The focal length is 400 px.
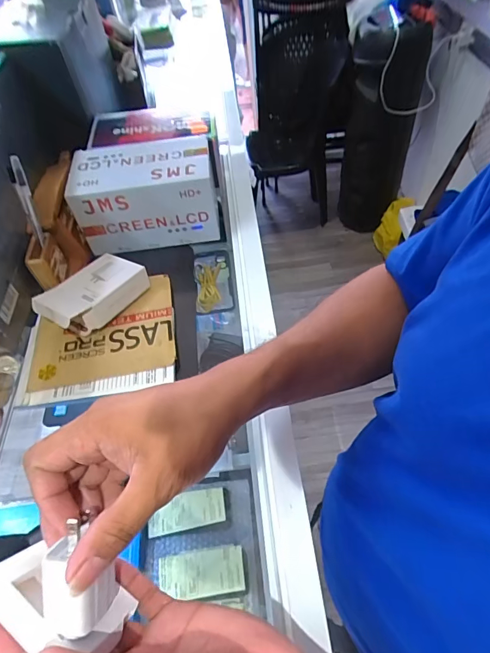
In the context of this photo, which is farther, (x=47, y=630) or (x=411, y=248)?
(x=411, y=248)

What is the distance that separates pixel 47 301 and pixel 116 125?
0.910 ft

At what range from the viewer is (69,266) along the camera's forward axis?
1.703ft

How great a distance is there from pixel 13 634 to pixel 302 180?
7.419 ft

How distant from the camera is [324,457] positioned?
4.574ft

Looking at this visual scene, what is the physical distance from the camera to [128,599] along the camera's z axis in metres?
0.262

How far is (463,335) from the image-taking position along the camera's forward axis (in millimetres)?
218

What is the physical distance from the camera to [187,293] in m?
0.610

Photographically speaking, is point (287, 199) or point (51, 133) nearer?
point (51, 133)

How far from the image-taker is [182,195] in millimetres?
482

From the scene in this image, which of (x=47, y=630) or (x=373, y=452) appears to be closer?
(x=47, y=630)

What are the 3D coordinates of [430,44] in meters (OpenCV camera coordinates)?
(0.739, -1.123, 1.596)

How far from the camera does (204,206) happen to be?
1.639 feet

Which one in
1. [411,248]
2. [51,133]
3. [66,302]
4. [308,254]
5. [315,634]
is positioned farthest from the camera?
[308,254]

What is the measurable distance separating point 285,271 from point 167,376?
1.612m

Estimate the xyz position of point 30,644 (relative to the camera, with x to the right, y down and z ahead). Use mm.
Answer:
(-115, 170, 215)

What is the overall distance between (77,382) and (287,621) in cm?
28.7

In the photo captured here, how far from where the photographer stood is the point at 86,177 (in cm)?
47.9

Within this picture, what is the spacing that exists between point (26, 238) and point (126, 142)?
17.7 centimetres

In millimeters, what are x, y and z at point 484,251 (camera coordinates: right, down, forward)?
(138, -43, 231)

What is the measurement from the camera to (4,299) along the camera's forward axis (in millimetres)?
420

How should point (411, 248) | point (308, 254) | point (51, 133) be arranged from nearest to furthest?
point (411, 248), point (51, 133), point (308, 254)

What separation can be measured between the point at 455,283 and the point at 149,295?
1.107ft
